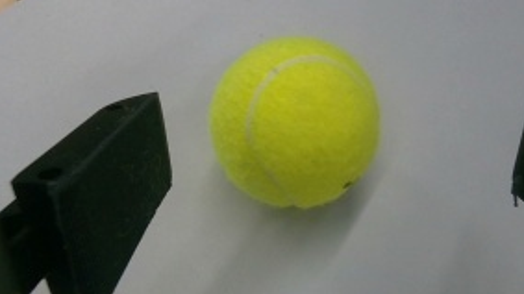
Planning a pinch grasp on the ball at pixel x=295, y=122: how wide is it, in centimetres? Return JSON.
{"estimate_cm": 6.1}
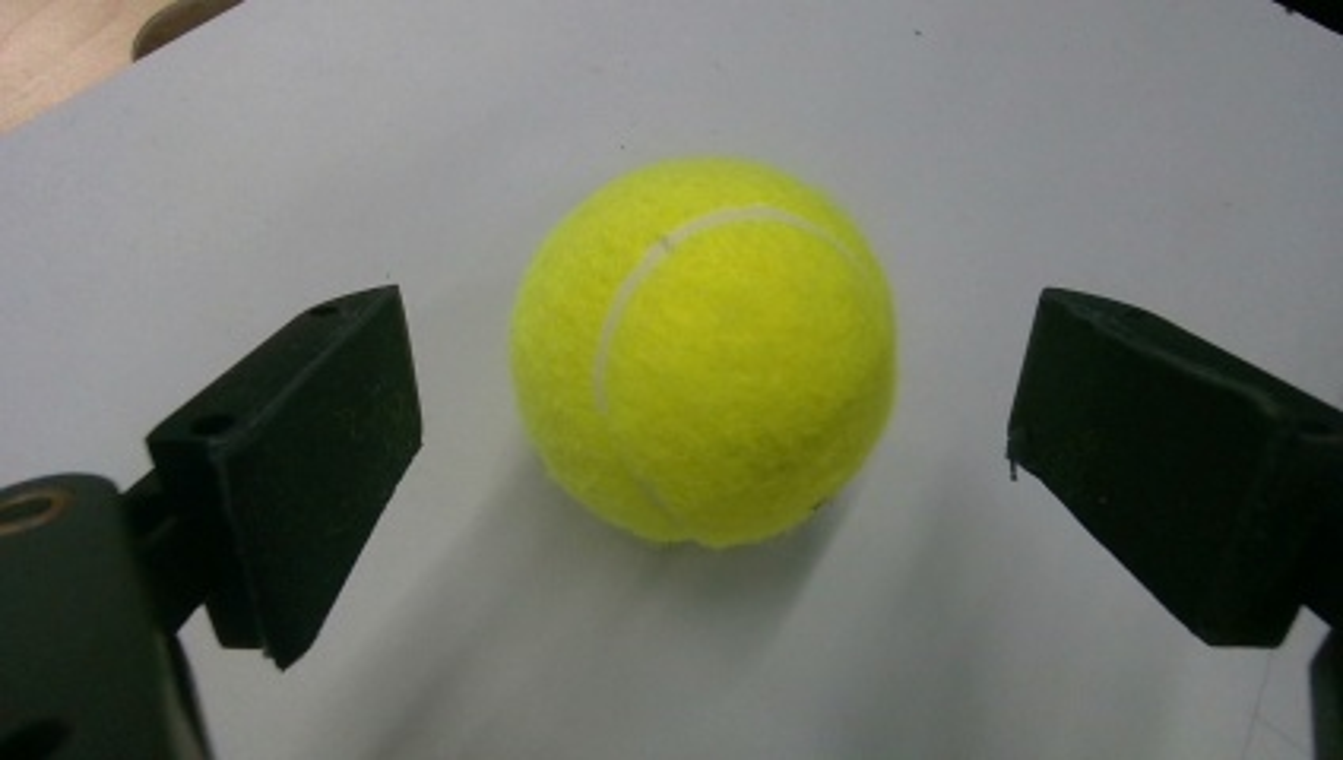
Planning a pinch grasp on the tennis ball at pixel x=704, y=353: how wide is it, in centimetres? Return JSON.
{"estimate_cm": 5.9}
